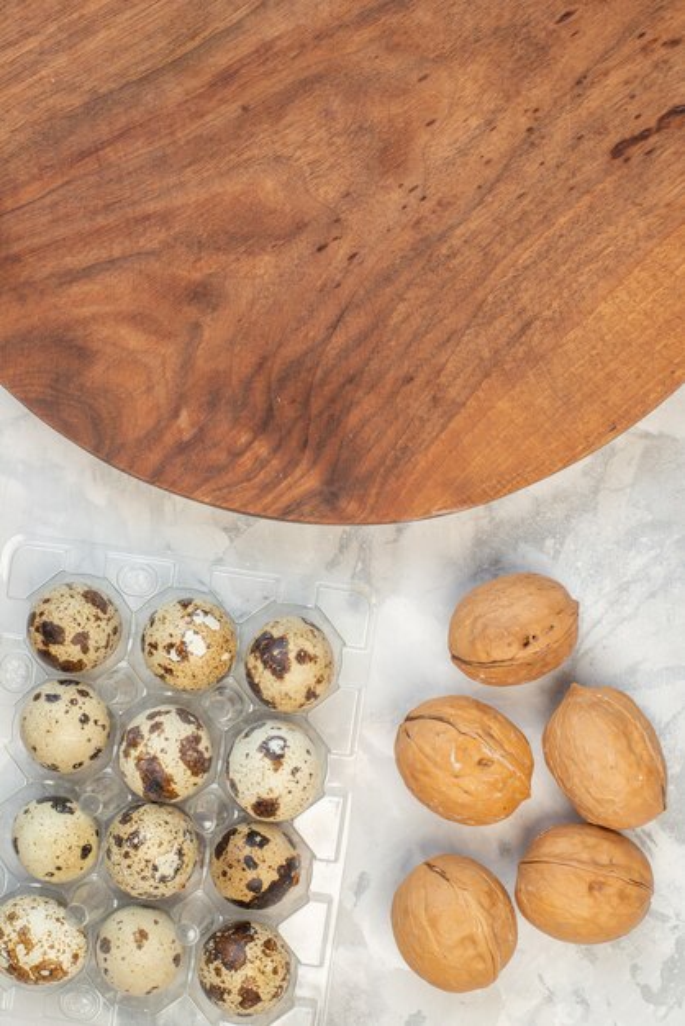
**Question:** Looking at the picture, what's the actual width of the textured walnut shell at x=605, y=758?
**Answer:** ~1 in

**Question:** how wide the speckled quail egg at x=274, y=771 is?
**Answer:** ~1 in

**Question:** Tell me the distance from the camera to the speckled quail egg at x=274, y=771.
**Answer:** ~18 in

